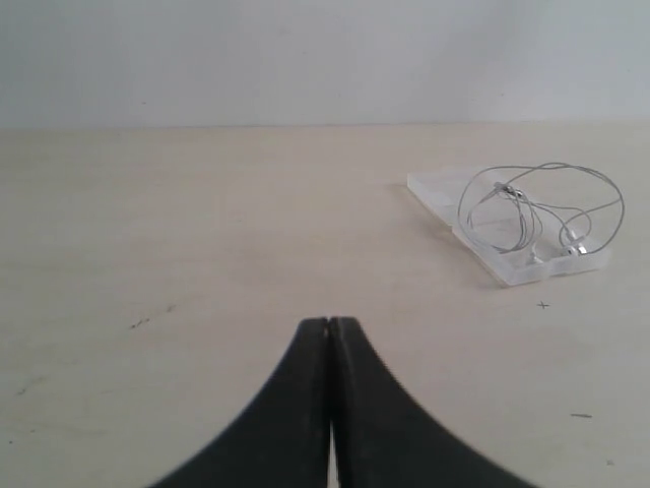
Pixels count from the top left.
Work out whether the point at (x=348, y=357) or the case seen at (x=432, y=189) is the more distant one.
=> Of the point at (x=348, y=357) and the case seen at (x=432, y=189), the one with the larger depth is the case seen at (x=432, y=189).
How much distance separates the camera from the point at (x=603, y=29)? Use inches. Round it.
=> Looking through the camera, the point at (x=603, y=29) is about 29 in away.
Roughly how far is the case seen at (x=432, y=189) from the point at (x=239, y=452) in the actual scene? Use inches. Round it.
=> Between the case seen at (x=432, y=189) and the point at (x=239, y=452), the distance is 21 in.
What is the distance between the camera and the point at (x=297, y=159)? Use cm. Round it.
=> The point at (x=297, y=159) lies at roughly 61 cm from the camera.
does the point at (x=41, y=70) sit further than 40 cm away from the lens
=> yep
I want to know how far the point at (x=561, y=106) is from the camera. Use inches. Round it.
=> Seen from the camera, the point at (x=561, y=106) lies at a depth of 31 in.
